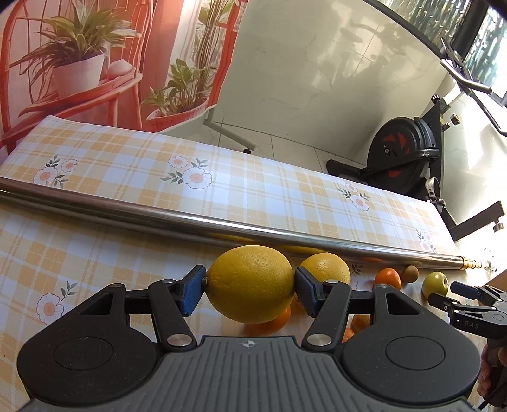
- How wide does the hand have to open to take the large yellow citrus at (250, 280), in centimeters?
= 5.2
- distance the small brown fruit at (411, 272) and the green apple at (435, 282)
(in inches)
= 1.9
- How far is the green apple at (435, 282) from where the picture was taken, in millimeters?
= 259
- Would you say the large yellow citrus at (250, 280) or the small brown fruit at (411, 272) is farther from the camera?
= small brown fruit
